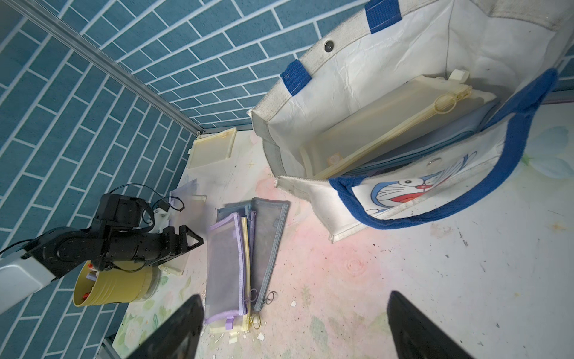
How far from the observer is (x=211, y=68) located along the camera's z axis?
0.499 meters

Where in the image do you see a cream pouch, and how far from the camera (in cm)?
[388, 124], 29.9 cm

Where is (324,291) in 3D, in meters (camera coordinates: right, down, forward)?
(0.068, 0.189, 0.388)

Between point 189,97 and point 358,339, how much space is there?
731mm

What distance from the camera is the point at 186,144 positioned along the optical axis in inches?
31.94

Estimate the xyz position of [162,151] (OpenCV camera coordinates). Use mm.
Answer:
(-465, -118, 740)

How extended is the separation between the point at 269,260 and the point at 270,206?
123 millimetres

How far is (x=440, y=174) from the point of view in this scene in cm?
21.1

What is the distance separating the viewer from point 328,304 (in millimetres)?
377

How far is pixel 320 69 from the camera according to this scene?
12.47 inches

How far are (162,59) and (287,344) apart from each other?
683 millimetres

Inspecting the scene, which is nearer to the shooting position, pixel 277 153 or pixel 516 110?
pixel 516 110

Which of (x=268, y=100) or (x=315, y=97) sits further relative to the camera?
(x=315, y=97)

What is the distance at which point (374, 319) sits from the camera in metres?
0.336

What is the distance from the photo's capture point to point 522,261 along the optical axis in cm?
28.2

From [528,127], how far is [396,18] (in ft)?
0.649

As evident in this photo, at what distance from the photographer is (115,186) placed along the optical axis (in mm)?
637

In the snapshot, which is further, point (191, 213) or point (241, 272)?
point (191, 213)
